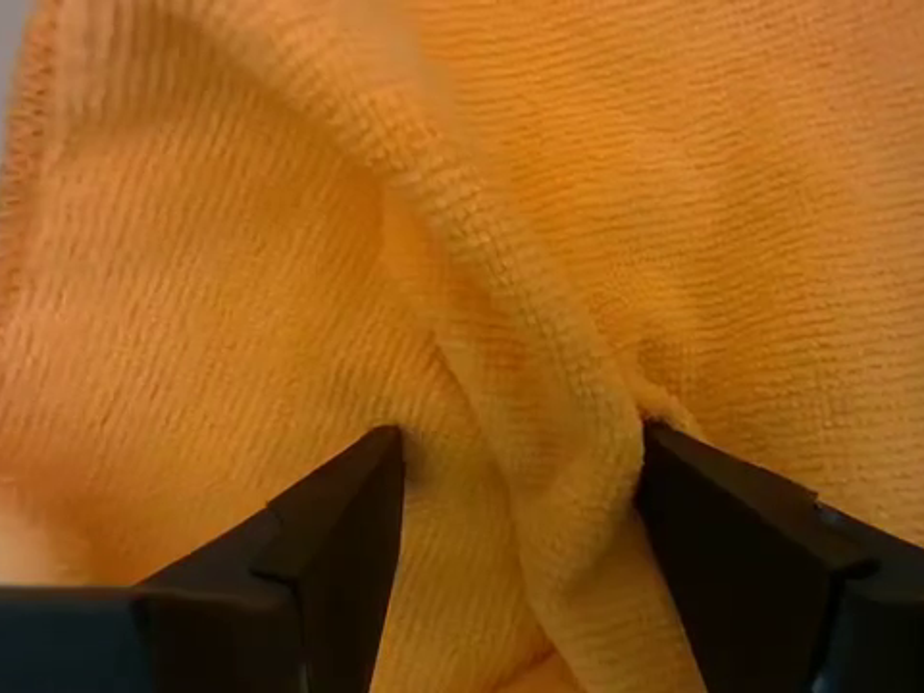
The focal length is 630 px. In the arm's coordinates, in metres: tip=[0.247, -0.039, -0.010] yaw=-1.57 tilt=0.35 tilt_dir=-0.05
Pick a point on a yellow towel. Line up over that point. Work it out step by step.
Yellow towel: at (501, 224)
Spot straight below the gripper: (515, 462)
Offset right in the picture ≈ -0.004 m
Offset up in the picture ≈ 0.038 m
Picture right, in the arm's axes = (cos(yaw), sin(yaw)) = (cos(-1.57), sin(-1.57)) = (0.001, -1.000)
Picture up, in the arm's axes = (-sin(yaw), cos(yaw)) = (1.000, 0.001)
Move = offset right × picture right + offset up × picture up = -0.004 × (0.001, -1.000) + 0.038 × (1.000, 0.001) = (0.038, 0.004) m
New position = tip + move = (0.247, -0.039) + (0.038, 0.004) = (0.285, -0.035) m
Distance to move = √(0.038² + 0.004²) = 0.038 m
Lined up before moving (within 0.02 m)? 0.038 ≥ 0.02, so no
